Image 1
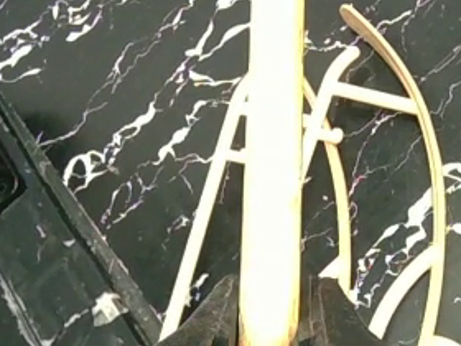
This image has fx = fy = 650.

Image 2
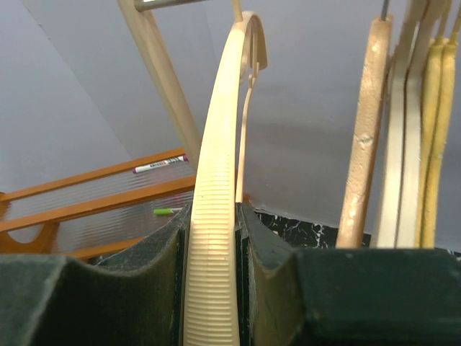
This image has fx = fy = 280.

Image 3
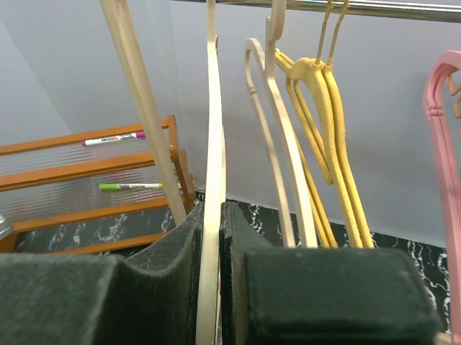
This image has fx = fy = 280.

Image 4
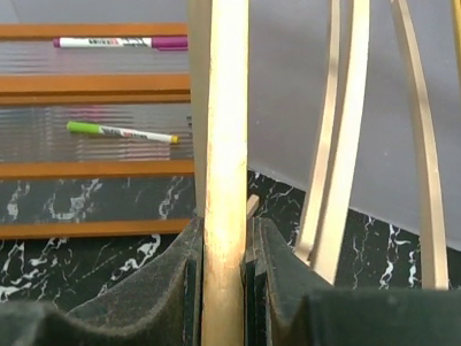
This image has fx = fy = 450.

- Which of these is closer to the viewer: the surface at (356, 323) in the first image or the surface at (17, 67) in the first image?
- The surface at (356, 323) in the first image
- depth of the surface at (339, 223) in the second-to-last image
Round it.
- 28 inches
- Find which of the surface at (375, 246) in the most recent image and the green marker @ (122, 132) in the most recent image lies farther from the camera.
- The surface at (375, 246) in the most recent image
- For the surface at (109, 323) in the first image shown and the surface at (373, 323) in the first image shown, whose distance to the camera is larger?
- The surface at (109, 323) in the first image shown
